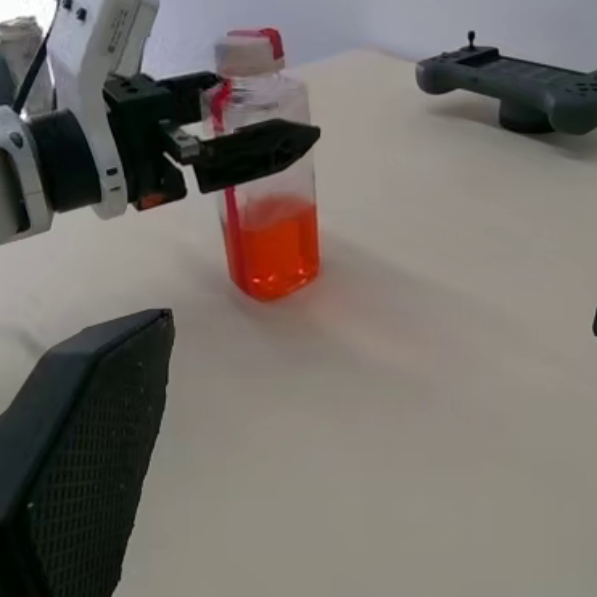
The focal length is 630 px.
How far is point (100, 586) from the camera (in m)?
0.071
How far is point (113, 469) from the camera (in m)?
0.075
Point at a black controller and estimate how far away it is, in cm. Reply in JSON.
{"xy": [546, 98], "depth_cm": 52.7}
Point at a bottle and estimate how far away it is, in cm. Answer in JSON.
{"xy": [271, 227], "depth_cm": 36.4}
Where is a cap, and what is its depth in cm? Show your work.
Position in the image: (250, 52)
Edges: (215, 55), (281, 50)
Apparent span = sqrt((281 - 215)^2 + (55 - 50)^2) = 66 px
Actual span: about 3.3 cm
Depth = focal length * actual span / apparent span = 630 * 3.3 / 66 = 31.5 cm
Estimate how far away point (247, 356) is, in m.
0.341
